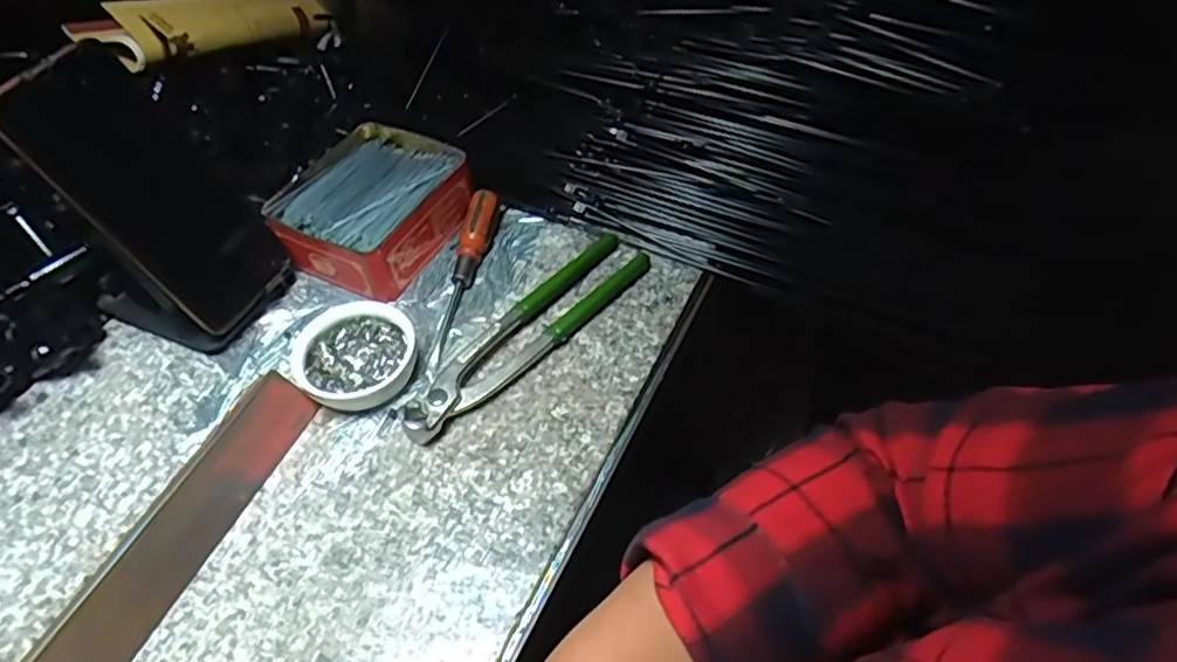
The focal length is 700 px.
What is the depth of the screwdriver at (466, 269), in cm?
48.0
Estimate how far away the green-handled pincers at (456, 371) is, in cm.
45.0
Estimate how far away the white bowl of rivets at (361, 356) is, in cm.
43.4
